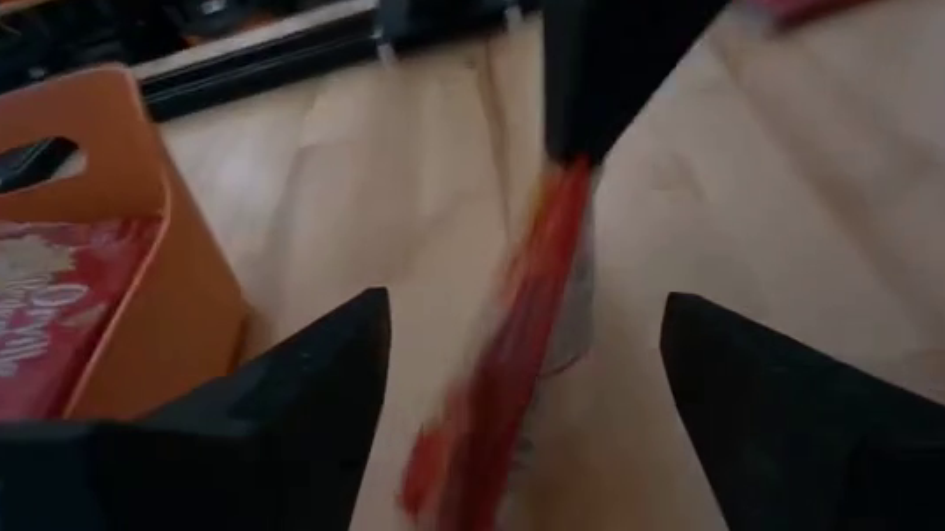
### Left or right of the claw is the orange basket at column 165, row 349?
left

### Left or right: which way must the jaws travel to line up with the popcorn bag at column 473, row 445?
left

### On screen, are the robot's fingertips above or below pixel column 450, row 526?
above

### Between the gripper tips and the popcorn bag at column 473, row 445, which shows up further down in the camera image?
the popcorn bag at column 473, row 445

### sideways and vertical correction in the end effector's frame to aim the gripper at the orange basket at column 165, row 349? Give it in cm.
12.3 centimetres to the left; 5.6 centimetres down

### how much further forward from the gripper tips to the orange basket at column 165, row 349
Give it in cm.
7.5 centimetres

